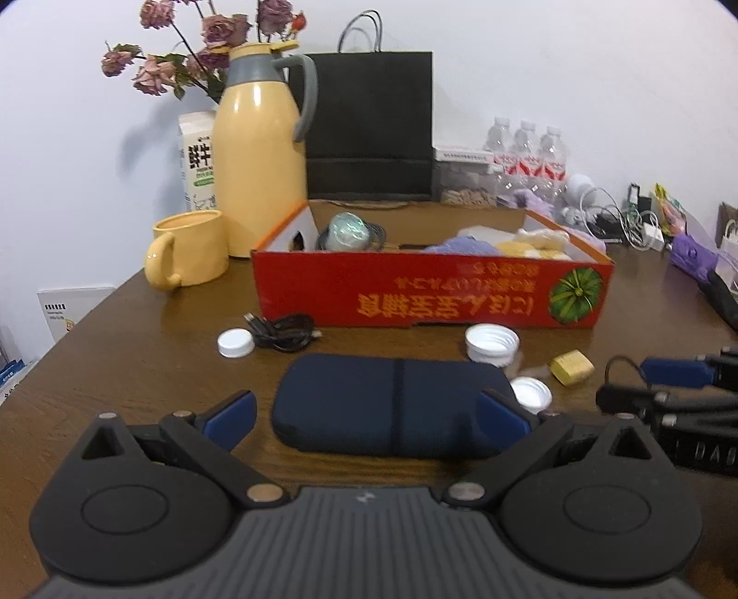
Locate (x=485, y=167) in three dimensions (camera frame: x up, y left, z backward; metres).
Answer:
(0.237, -0.199, -0.524)

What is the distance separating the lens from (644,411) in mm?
123

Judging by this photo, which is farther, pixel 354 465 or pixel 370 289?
pixel 370 289

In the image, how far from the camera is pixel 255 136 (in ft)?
1.276

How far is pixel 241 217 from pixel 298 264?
0.721 feet

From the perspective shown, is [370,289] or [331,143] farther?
[331,143]

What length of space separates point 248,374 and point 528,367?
0.692 feet

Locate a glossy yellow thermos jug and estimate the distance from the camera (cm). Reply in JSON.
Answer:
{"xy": [261, 157], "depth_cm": 40.4}

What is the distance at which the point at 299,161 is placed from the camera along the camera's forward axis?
17.38 inches

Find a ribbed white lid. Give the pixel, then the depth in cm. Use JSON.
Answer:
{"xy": [491, 344], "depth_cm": 24.3}

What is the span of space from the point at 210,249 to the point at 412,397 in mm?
320

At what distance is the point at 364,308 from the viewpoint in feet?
0.941

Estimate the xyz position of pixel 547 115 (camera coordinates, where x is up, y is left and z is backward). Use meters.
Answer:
(0.421, -0.396, -0.594)

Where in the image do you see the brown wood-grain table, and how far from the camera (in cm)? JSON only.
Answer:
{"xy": [139, 369], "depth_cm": 24.0}

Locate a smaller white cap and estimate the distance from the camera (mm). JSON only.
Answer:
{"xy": [533, 394], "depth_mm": 203}

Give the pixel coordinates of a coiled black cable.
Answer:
(284, 333)

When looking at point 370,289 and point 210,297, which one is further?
point 210,297

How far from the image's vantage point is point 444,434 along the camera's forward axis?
163 mm

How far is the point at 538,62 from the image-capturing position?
536 millimetres

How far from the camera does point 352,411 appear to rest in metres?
0.174

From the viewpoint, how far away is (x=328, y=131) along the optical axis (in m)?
0.538

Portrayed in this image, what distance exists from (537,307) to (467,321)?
0.067 metres

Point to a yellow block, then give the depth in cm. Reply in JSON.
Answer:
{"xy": [572, 367], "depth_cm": 22.3}
